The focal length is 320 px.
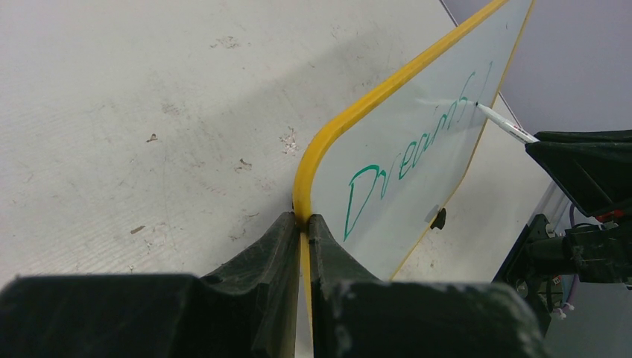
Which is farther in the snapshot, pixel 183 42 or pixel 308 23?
pixel 308 23

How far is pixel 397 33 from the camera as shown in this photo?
0.575 meters

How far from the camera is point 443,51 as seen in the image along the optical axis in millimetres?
182

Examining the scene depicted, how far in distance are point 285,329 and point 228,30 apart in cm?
39.2

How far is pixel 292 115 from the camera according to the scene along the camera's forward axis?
0.412m

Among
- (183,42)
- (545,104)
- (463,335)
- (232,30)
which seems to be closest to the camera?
(463,335)

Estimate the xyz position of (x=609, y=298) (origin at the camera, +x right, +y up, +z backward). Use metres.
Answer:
(0.607, -0.238, -0.656)

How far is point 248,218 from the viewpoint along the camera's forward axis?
0.346 meters

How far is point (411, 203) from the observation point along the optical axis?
27.8cm

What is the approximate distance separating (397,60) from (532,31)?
13.96 inches

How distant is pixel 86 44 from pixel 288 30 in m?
0.244

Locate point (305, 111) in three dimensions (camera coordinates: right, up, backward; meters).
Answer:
(-0.011, 0.094, -0.423)

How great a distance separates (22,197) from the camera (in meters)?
0.260

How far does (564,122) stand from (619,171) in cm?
54.5

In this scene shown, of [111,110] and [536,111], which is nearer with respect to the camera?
[111,110]

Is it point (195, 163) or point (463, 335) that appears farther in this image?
point (195, 163)

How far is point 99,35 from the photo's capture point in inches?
12.82

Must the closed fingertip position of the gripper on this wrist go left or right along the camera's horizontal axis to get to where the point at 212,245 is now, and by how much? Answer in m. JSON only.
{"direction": "left", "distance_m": 0.096}

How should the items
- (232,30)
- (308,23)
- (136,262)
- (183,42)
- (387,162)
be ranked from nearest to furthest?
(387,162), (136,262), (183,42), (232,30), (308,23)

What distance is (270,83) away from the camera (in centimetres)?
41.0

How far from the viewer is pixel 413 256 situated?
44.3 cm

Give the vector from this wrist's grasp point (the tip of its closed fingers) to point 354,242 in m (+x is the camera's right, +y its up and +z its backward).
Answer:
(0.031, -0.020, -0.056)

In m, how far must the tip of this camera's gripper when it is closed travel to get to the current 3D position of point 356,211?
0.047

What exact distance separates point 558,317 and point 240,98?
2.106 ft

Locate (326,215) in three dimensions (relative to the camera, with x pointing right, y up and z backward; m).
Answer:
(0.006, -0.015, -0.155)

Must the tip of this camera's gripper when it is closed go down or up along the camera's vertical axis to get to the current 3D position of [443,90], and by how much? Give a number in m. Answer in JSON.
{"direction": "up", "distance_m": 0.078}

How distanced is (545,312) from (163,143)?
2.121 feet
